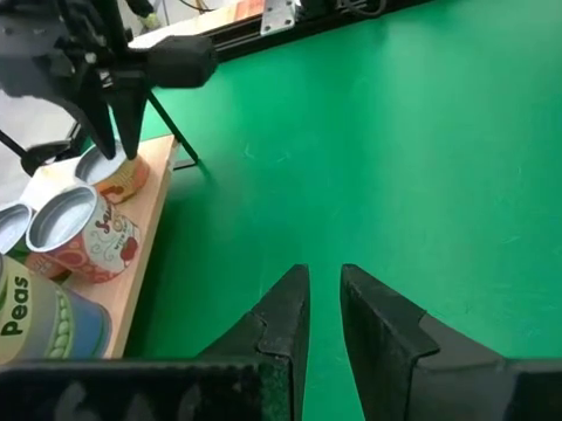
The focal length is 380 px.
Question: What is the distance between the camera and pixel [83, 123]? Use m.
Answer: Approximately 0.314 meters

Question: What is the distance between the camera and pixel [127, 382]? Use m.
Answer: Approximately 0.035 meters

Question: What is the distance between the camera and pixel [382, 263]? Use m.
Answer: Approximately 0.294 meters

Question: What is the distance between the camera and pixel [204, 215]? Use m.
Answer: Approximately 0.391 meters

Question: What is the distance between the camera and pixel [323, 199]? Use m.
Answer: Approximately 0.350 meters

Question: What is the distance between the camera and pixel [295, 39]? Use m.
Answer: Approximately 0.525 meters

